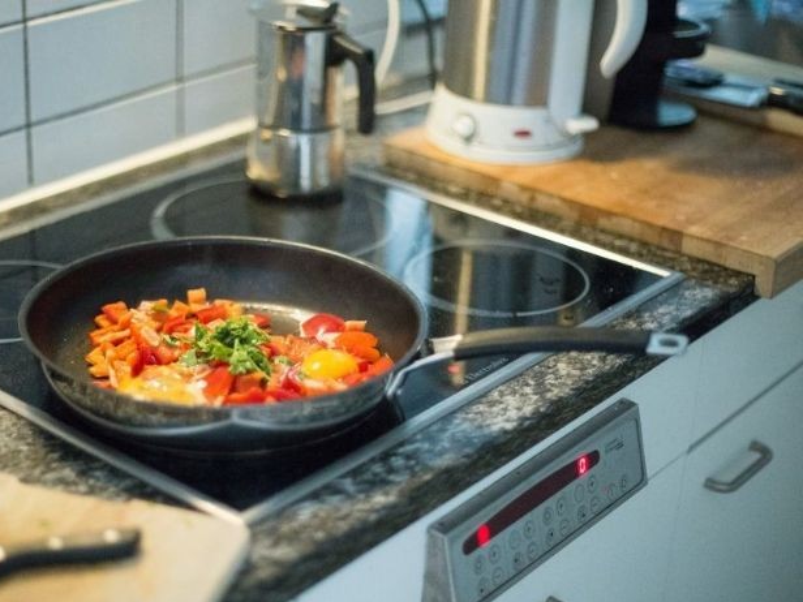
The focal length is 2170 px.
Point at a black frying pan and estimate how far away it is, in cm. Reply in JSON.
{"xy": [286, 305], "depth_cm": 163.8}
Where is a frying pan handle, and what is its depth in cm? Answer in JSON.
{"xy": [542, 343], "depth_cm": 141.5}
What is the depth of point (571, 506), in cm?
154.1
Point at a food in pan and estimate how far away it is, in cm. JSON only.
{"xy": [224, 353], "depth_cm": 148.2}
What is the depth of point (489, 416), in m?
1.474
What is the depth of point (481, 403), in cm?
149.0
